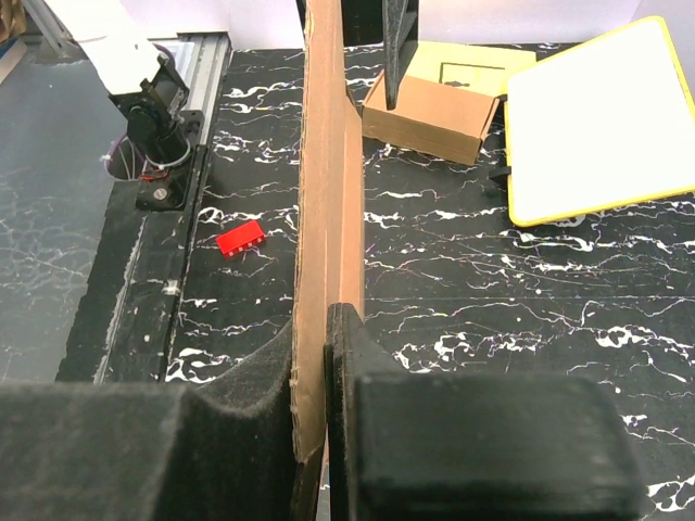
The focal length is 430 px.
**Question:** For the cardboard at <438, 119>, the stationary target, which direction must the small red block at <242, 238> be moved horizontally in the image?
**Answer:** Right.

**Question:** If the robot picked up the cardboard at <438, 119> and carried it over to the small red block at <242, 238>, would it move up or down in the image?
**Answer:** Down.

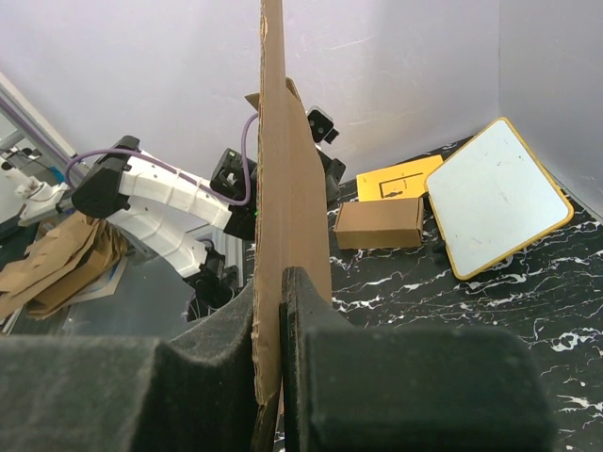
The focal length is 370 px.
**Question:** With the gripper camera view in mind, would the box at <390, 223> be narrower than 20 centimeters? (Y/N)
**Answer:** Y.

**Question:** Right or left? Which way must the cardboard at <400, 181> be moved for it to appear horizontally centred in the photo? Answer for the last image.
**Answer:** Left.

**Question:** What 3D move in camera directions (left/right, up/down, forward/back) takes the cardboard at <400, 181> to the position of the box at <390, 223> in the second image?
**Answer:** 5.7 centimeters left, then 10.6 centimeters down, then 13.4 centimeters back.

